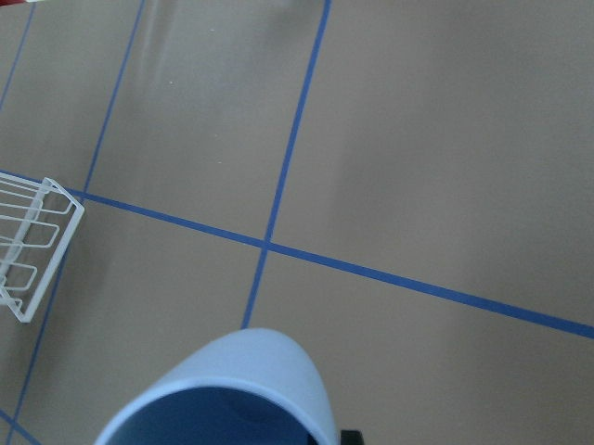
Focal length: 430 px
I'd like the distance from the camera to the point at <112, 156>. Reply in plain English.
The depth at the point at <112, 156> is 73.2cm.
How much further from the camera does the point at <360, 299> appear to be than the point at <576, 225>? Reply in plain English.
How much farther the point at <360, 299> is than the point at <576, 225> from the camera: 8.3cm.
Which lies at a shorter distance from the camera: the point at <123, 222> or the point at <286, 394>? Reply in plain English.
Between the point at <123, 222> and the point at <286, 394>, the lens is nearest to the point at <286, 394>.
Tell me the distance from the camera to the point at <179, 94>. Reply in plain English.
The estimated depth of the point at <179, 94> from the camera is 67.9cm.
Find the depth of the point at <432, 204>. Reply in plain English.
The picture puts the point at <432, 204> at a depth of 45.0cm.
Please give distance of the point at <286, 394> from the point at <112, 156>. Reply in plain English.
Taking depth into account, the point at <286, 394> and the point at <112, 156> are 69.8cm apart.
